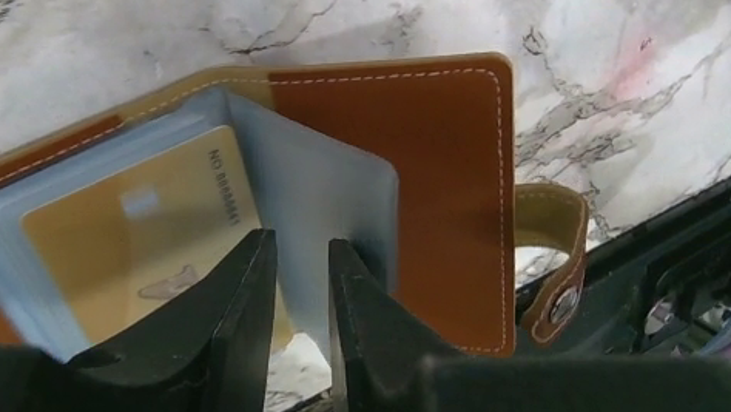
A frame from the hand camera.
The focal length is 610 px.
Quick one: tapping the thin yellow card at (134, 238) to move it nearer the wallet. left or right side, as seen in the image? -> Left
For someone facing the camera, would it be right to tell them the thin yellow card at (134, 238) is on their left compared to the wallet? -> No
